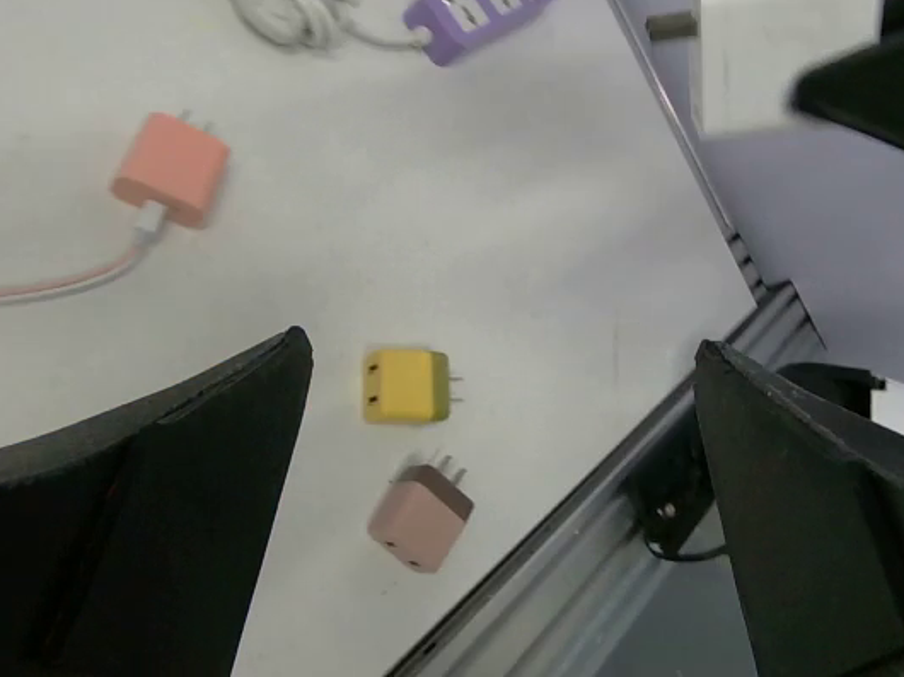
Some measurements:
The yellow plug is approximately 4.9cm in width.
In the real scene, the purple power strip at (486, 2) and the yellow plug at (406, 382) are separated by 31.1cm, point to point.
